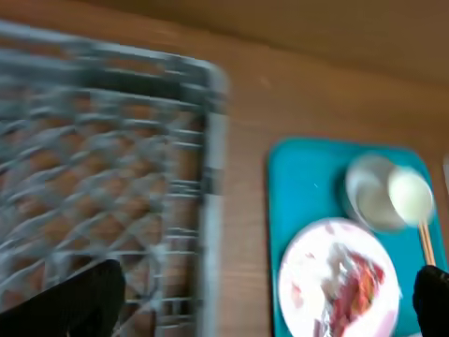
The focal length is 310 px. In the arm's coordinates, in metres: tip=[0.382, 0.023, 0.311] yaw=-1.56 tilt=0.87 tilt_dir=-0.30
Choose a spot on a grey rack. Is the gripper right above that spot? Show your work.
Grey rack: pixel (97, 117)
Going straight down, the gripper lands at: (181, 279)
Offset right in the picture ≈ -0.127 m
Offset up in the picture ≈ 0.193 m
Picture right, in the arm's axes = (cos(yaw), sin(yaw)) = (cos(-1.56), sin(-1.56)) = (0.011, -1.000)
Picture up, in the arm's axes = (-sin(yaw), cos(yaw)) = (1.000, 0.011)
Move = offset right × picture right + offset up × picture up = -0.127 × (0.011, -1.000) + 0.193 × (1.000, 0.011) = (0.192, 0.129) m
New position = tip + move = (0.382, 0.023) + (0.192, 0.129) = (0.574, 0.152) m
Length of the move = √(0.192² + 0.129²) = 0.231 m
Lined up (within 0.02 m)? 0.231 ≥ 0.02, so no
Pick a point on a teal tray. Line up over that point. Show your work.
Teal tray: pixel (308, 164)
Going straight down, the gripper lands at: (181, 279)
Offset right in the picture ≈ 0.178 m
Offset up in the picture ≈ 0.177 m
Picture right, in the arm's axes = (cos(yaw), sin(yaw)) = (cos(-1.56), sin(-1.56)) = (0.011, -1.000)
Picture up, in the arm's axes = (-sin(yaw), cos(yaw)) = (1.000, 0.011)
Move = offset right × picture right + offset up × picture up = 0.178 × (0.011, -1.000) + 0.177 × (1.000, 0.011) = (0.179, -0.176) m
New position = tip + move = (0.382, 0.023) + (0.179, -0.176) = (0.561, -0.153) m
Length of the move = √(0.179² + (-0.176)²) = 0.251 m
Already lined up (within 0.02 m)? 0.251 ≥ 0.02, so no
